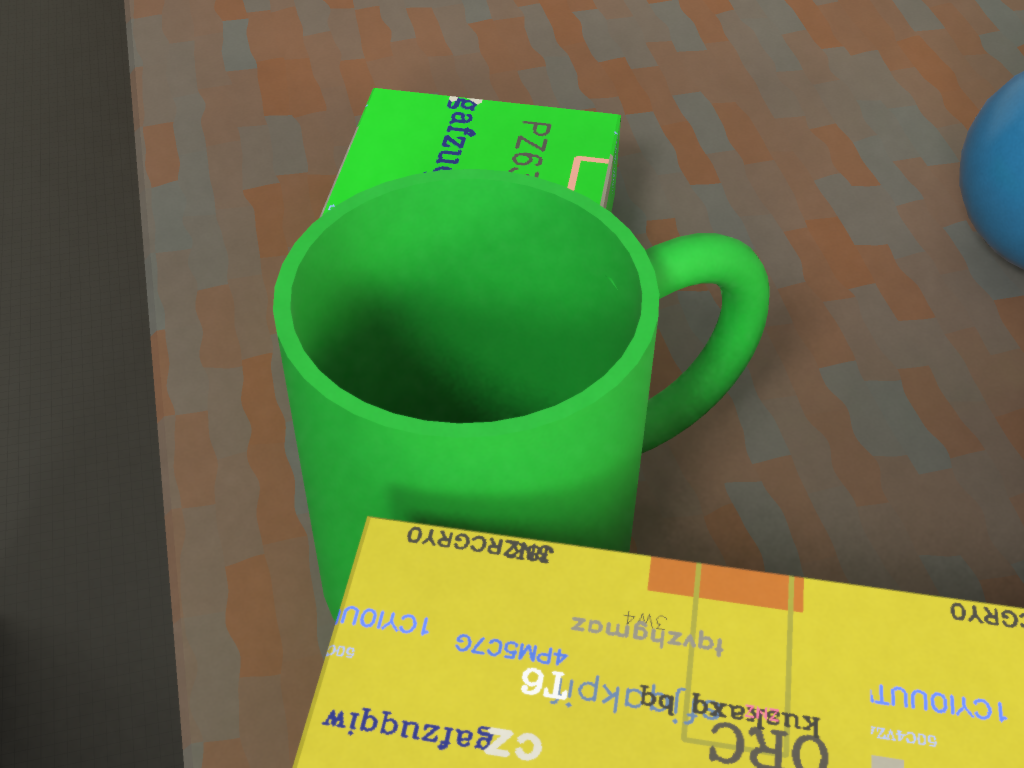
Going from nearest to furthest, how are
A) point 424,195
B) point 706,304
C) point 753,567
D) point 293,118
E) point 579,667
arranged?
point 579,667 < point 424,195 < point 753,567 < point 706,304 < point 293,118

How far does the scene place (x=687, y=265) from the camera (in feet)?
0.834

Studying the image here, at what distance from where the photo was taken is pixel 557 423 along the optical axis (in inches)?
8.43

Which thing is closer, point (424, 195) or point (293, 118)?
point (424, 195)

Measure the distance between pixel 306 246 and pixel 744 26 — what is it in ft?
0.795

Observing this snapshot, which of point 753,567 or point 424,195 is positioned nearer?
point 424,195

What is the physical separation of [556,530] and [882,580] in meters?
0.092

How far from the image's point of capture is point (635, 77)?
0.415m

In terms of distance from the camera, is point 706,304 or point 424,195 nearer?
point 424,195

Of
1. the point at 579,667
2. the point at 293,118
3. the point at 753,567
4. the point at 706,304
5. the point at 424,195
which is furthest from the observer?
the point at 293,118

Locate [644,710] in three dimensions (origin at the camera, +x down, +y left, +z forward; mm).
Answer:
(46, -19, 188)

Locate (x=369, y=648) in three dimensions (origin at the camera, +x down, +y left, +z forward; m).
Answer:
(0.039, 0.021, 0.195)

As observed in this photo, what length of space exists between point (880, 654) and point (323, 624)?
12.8 centimetres

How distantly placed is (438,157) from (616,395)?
0.140m

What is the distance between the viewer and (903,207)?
37.4 centimetres

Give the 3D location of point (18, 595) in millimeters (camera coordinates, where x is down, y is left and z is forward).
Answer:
(213, 497, 1337)

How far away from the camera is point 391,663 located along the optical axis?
0.193 metres

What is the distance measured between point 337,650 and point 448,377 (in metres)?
0.109

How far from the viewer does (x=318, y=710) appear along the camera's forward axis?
0.188m

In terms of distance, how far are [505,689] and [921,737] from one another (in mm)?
59

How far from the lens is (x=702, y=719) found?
187 millimetres

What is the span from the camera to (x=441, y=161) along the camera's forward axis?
34.1cm

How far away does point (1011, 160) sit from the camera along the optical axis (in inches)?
12.76
